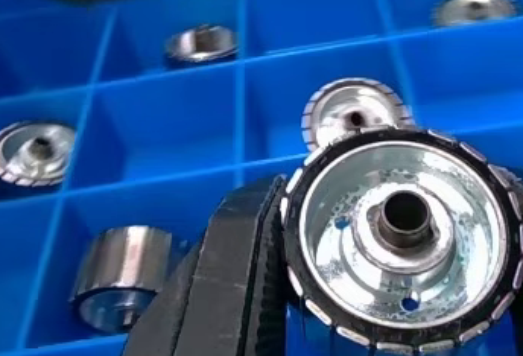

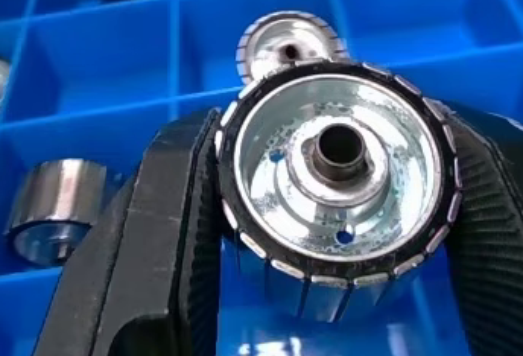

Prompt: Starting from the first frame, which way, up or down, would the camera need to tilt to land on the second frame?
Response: down

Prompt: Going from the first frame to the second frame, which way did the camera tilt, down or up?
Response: down

